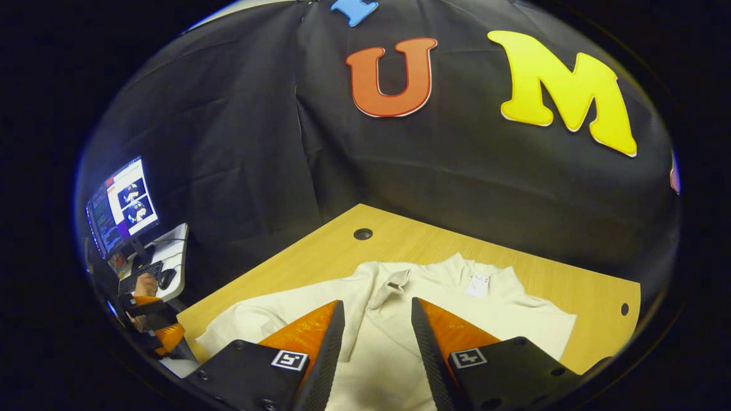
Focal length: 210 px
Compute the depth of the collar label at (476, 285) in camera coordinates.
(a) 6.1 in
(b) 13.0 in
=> (b) 13.0 in
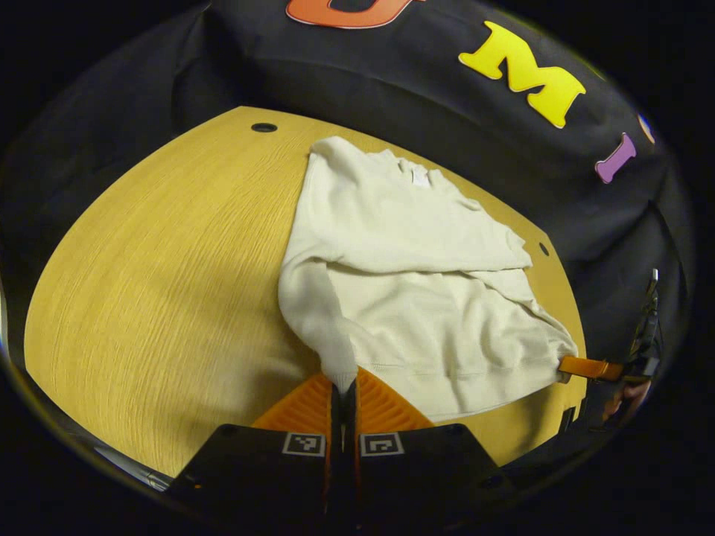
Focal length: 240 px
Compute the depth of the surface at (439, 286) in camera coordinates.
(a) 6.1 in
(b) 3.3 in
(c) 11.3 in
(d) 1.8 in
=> (c) 11.3 in
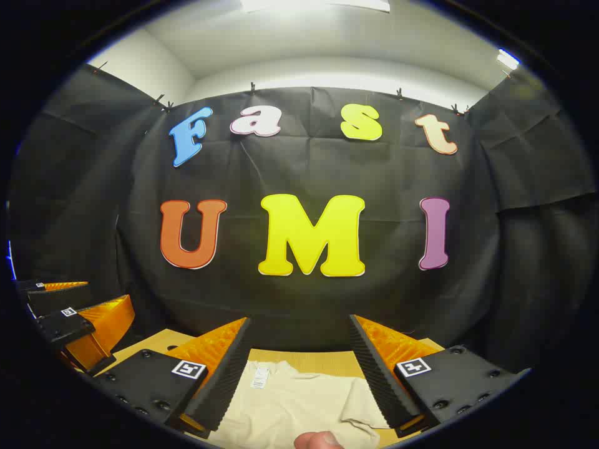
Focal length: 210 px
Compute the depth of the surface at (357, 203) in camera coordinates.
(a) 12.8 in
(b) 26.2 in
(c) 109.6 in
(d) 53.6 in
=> (b) 26.2 in
